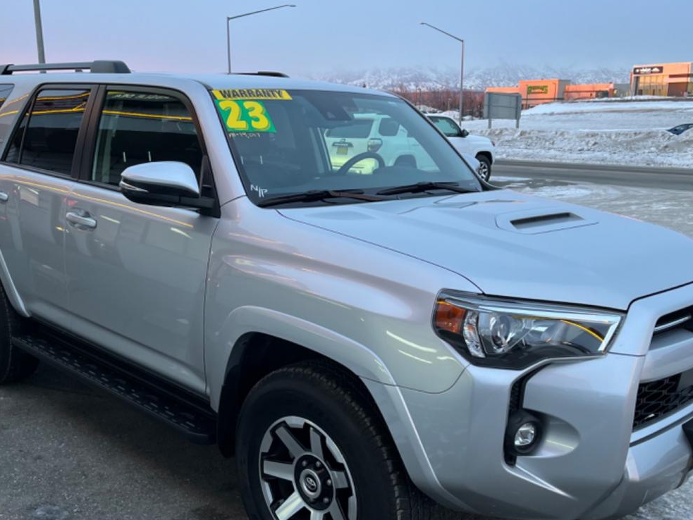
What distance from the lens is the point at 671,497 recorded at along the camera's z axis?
3817 mm

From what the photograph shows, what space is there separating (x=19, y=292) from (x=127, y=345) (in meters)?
1.19

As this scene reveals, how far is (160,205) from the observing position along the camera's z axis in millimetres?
3428

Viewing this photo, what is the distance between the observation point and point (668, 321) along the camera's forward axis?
8.85 feet

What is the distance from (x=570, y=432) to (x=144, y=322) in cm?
199

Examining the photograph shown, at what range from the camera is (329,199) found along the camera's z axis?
344 centimetres

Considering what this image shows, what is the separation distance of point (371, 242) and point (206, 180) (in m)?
0.94

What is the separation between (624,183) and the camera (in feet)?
67.2

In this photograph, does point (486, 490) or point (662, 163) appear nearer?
point (486, 490)

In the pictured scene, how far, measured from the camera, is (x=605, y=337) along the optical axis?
2492 mm

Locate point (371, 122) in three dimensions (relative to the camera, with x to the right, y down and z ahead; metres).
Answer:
(0.12, -0.69, 4.17)

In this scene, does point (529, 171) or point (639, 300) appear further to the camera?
point (529, 171)

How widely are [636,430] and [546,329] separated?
18.0 inches

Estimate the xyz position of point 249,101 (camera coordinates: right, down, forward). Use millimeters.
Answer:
(-441, -714, 3732)

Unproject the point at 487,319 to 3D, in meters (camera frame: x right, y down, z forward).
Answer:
(0.42, 0.18, 2.47)

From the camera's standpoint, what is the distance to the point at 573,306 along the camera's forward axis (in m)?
2.51

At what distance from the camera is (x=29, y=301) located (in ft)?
14.9

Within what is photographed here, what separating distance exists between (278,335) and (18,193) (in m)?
2.33

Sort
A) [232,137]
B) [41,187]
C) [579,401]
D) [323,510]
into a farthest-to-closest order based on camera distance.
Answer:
1. [41,187]
2. [232,137]
3. [323,510]
4. [579,401]

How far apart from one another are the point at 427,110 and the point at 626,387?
167ft

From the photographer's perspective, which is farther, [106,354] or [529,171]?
[529,171]

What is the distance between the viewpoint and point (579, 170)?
2624 centimetres

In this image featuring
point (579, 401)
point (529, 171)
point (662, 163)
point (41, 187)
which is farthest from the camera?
point (662, 163)
